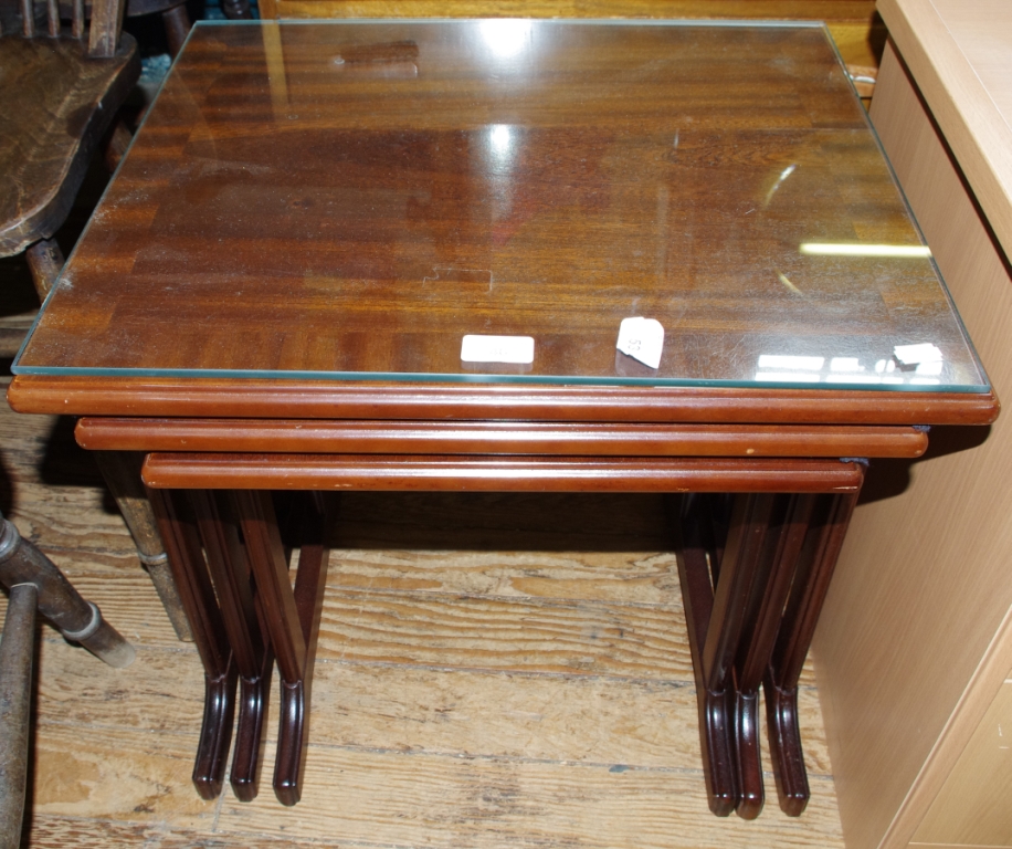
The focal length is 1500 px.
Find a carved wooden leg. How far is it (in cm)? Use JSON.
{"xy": [799, 646], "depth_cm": 105.8}
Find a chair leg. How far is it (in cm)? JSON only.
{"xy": [143, 531], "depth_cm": 110.2}
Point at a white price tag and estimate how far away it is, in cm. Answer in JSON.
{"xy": [497, 349], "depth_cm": 82.0}
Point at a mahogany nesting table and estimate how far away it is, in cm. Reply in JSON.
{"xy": [506, 325], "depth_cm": 83.7}
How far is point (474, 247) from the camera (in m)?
0.89
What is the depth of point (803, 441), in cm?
82.1
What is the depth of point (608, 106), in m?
1.02
